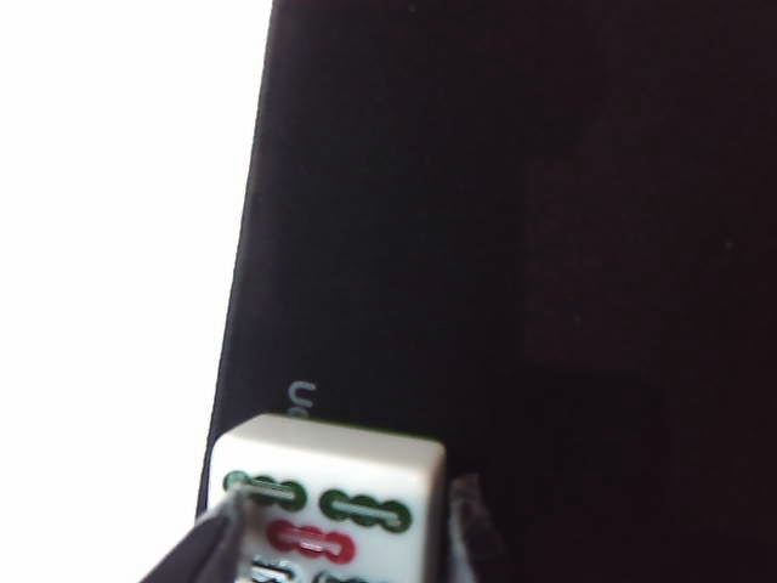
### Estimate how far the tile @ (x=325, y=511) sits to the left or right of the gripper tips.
left: 0.4 centimetres

